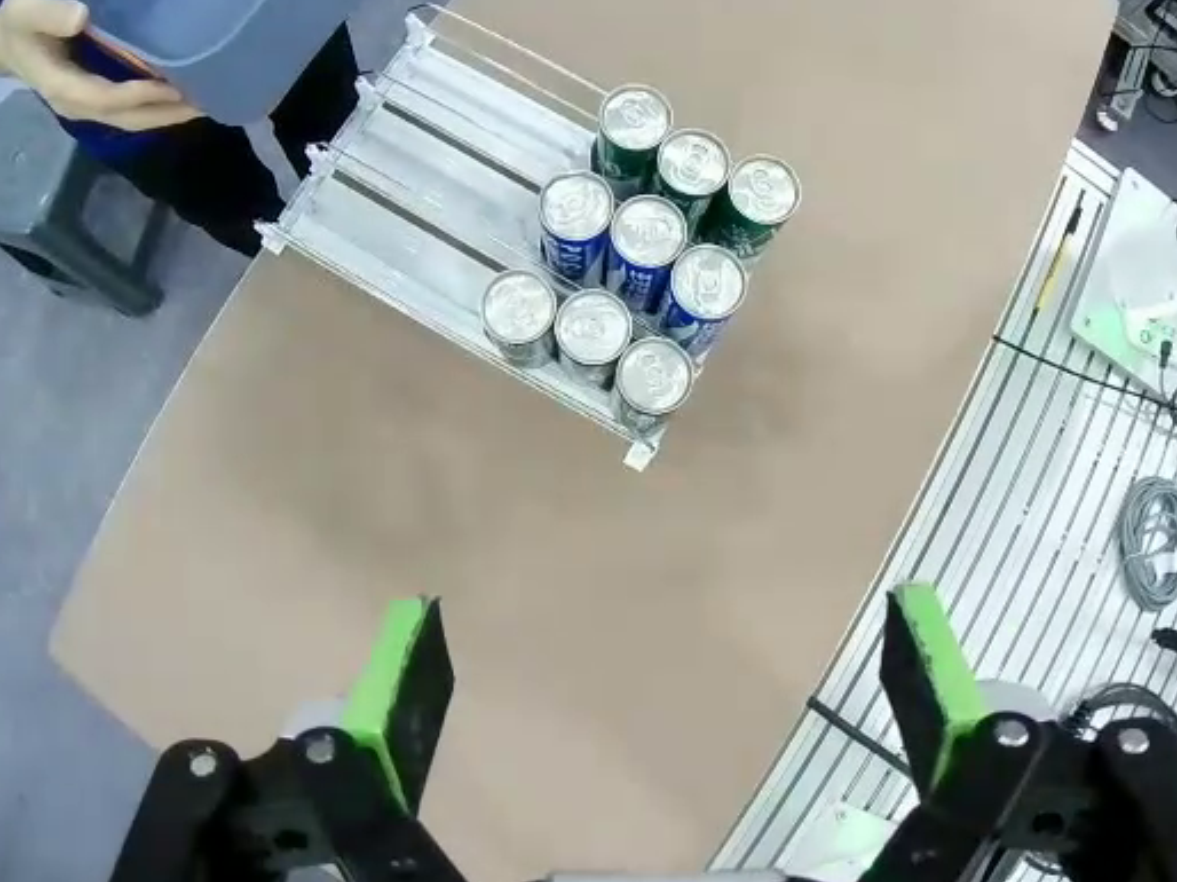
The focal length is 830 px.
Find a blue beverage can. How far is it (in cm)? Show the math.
Location: (646, 234)
Edges: (609, 239), (670, 265)
Apparent span = sqrt((670 - 609)^2 + (265 - 239)^2) = 66 px
Actual span: about 4.4 cm
Distance from the camera = focal length * actual span / apparent span = 830 * 4.4 / 66 = 55.3 cm
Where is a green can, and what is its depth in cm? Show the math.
Location: (759, 200)
Edges: (724, 189), (779, 225)
Apparent span = sqrt((779 - 724)^2 + (225 - 189)^2) = 66 px
Actual span: about 4.6 cm
Distance from the camera = focal length * actual span / apparent span = 830 * 4.6 / 66 = 57.8 cm
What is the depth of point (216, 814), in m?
0.08
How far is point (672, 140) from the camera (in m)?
0.56
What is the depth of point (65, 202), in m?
1.12
